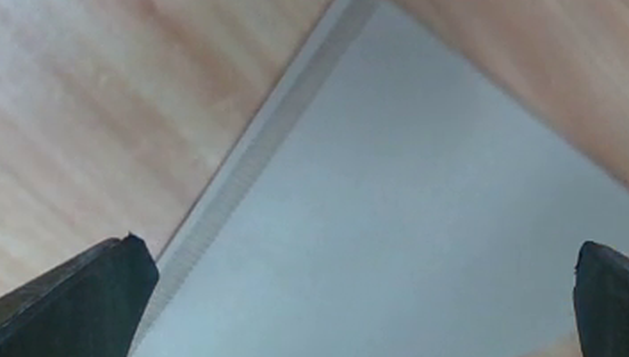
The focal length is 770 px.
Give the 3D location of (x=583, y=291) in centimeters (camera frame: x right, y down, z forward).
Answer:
(5.1, 2.1, 14.3)

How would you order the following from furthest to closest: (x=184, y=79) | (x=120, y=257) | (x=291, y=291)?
(x=291, y=291)
(x=184, y=79)
(x=120, y=257)

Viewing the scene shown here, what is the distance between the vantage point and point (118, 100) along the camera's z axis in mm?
177

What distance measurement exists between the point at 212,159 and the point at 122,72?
2.9 centimetres

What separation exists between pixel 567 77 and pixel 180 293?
111mm

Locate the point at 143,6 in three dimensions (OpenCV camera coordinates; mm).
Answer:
(-37, -38, 170)

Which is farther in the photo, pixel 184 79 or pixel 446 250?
pixel 446 250

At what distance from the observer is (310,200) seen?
0.626 feet

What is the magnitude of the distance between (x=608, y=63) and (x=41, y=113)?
13.6cm

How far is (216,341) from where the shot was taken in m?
0.20

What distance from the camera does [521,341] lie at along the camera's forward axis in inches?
8.45

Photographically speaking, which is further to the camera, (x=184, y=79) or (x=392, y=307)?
(x=392, y=307)

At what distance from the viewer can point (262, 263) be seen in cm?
19.6

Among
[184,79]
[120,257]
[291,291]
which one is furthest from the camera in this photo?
[291,291]

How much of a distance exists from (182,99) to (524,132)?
0.276 feet

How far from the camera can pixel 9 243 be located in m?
0.19

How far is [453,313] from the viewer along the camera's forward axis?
0.682 feet

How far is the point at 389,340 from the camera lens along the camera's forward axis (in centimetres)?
20.9

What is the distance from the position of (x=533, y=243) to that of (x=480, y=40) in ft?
0.19

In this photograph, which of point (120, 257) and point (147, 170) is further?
point (147, 170)

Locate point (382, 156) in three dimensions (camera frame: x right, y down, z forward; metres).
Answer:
(0.017, -0.006, 0.189)

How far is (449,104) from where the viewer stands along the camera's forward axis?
186mm

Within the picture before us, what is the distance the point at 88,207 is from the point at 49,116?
0.02 metres
